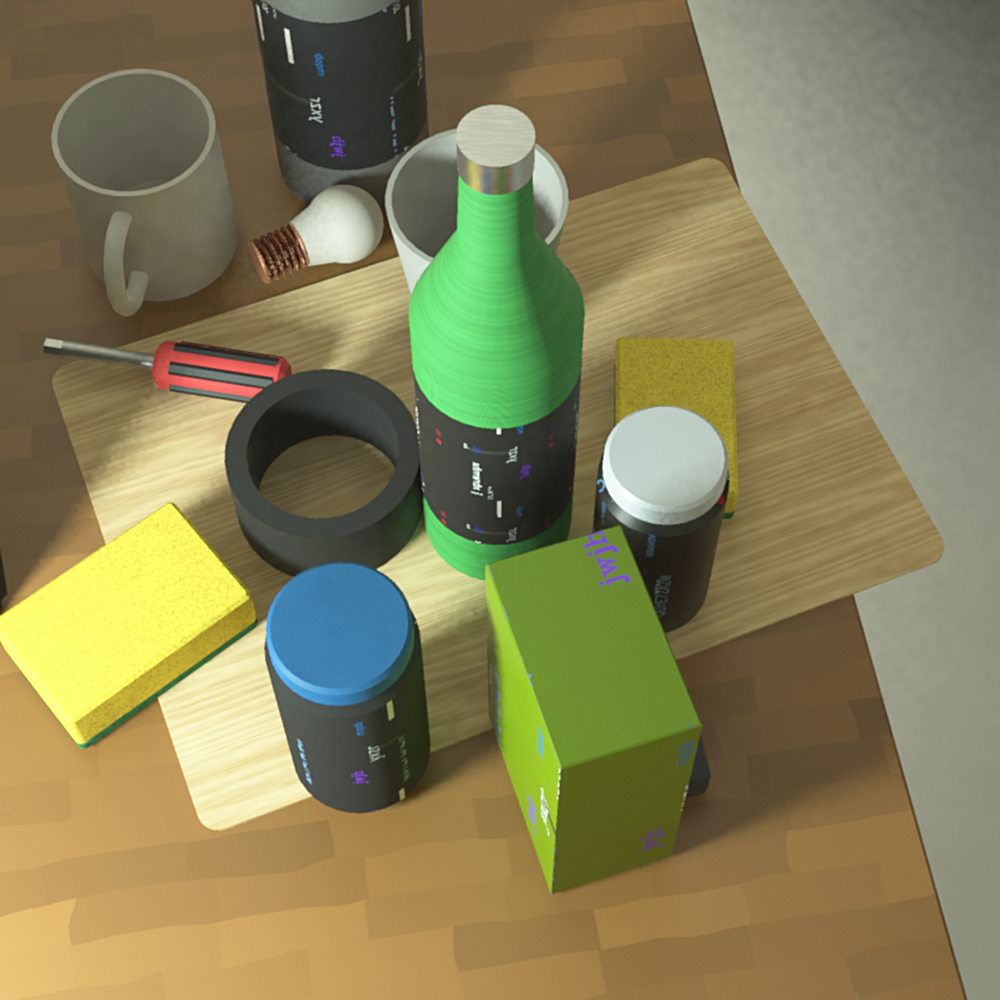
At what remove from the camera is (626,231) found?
1.063 metres

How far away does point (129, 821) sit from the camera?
2.944ft

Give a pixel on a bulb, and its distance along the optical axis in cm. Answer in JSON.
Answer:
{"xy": [321, 234], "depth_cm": 102.0}

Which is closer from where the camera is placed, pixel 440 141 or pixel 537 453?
pixel 537 453

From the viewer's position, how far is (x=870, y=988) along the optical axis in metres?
0.858

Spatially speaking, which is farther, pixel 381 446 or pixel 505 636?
pixel 381 446

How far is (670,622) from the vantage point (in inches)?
36.44

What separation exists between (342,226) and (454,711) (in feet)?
0.907

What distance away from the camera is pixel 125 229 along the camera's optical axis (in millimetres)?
969

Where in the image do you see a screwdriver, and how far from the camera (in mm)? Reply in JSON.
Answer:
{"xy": [188, 366], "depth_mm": 989}

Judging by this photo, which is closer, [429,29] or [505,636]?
[505,636]

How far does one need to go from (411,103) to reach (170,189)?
14.3 centimetres

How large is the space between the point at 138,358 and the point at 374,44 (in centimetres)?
20.7

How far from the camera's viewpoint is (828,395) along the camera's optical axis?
1010 millimetres

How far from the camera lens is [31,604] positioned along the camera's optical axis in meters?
0.911

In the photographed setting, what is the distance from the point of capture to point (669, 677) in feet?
2.471

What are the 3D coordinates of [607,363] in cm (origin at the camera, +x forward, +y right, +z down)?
(102.0, 5.8, -7.4)

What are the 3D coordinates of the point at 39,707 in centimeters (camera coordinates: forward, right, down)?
(92.6, -22.6, 10.2)

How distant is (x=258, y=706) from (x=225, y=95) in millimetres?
393
